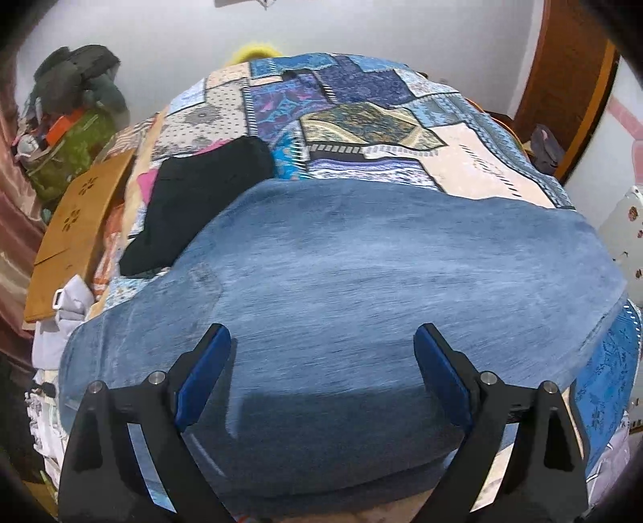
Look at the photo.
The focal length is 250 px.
point-to-point distance the patchwork quilt near 362,121–the folded black garment near 193,201: 0.298 metres
closer to camera (the folded black garment near 193,201 vs point 293,101): the folded black garment near 193,201
the patchwork quilt near 362,121/point 181,321 closer to camera: point 181,321
point 261,54 depth value: 0.996 metres
sensor-to-point 473,181 distance: 0.288 metres
deeper object, point 373,122 vs point 149,211: point 373,122
real distance point 473,181 to point 473,349: 0.271 metres
